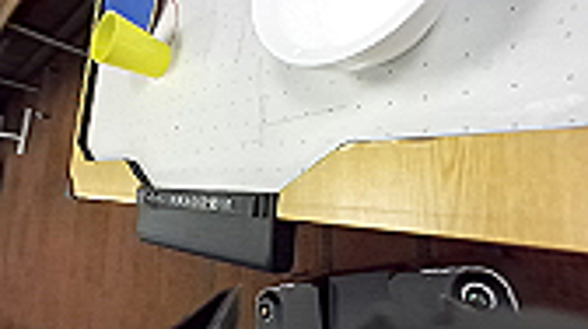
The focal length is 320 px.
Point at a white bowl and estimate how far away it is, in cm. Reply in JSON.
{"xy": [344, 29], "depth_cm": 25.3}
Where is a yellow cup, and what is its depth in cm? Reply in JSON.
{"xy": [131, 47], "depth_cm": 40.4}
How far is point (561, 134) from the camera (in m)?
0.147
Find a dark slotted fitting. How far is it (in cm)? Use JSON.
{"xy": [211, 222], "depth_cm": 31.8}
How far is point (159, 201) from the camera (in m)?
0.389
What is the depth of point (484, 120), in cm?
18.1
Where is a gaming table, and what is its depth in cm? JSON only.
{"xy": [369, 124], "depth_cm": 22.6}
